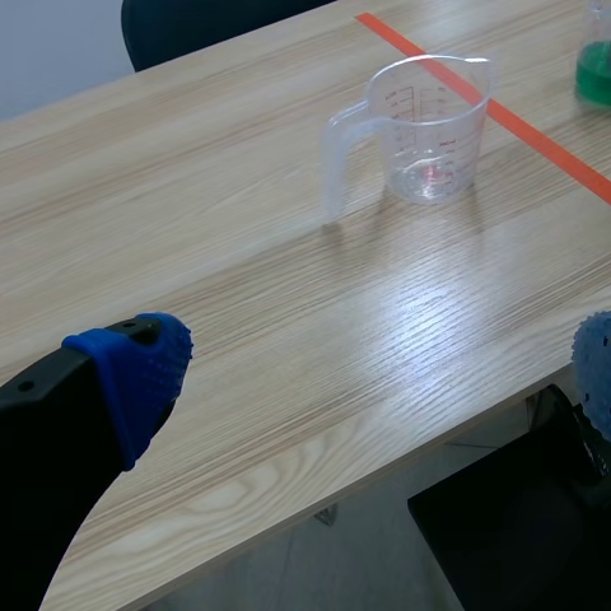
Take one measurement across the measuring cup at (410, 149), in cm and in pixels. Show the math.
Physical size ≈ 10.9 cm
Edge pixels: (396, 62), (420, 202)
Size in pixels = √((420 − 396)² + (202 − 62)²) = 142 px
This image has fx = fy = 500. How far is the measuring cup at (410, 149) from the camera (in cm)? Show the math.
Distance = focal length × physical size ÷ size in pixels = 500 × 10.9 ÷ 142 = 38.4 cm
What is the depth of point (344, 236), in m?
0.401
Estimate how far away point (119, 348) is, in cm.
8.6
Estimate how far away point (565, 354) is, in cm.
31.3
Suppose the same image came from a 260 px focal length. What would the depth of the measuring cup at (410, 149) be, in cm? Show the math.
Distance = focal length × physical size ÷ size in pixels = 260 × 10.9 ÷ 142 = 20.0 cm
